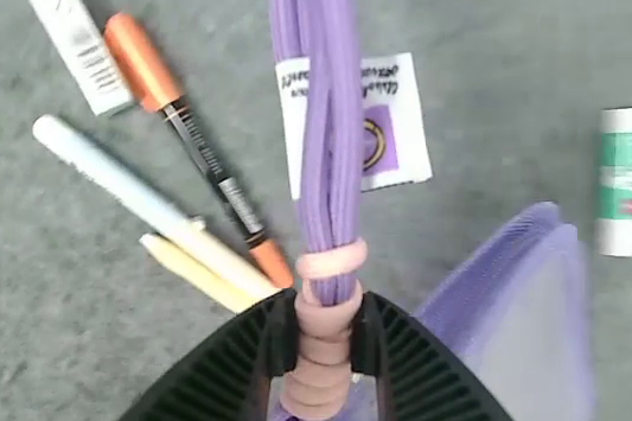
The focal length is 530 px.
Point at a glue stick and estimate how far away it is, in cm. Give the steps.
Position in the image: (625, 180)
Edges: (621, 257), (628, 107)
Size in pixels = √((628 − 621)² + (257 − 107)²) = 150 px
Real size ≈ 8.4 cm
Depth = focal length × real size ÷ size in pixels = 530 × 8.4 ÷ 150 = 29.7 cm
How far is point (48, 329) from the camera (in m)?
0.244
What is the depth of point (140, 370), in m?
0.257
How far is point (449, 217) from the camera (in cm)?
28.7
